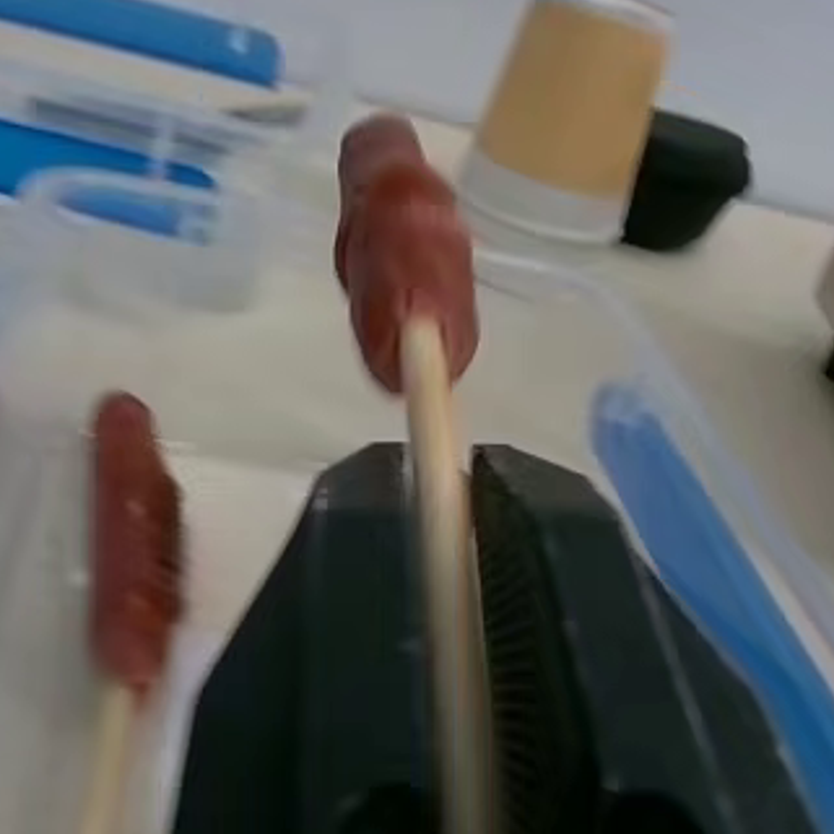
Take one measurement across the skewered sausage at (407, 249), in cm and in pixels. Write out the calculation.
True size ≈ 1.9 cm
Endpoints: (337, 269), (470, 233)
Size in pixels = √((470 - 337)² + (269 - 233)²) = 138 px
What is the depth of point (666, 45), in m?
0.396
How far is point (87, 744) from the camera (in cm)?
17.2
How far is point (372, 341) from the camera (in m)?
0.122
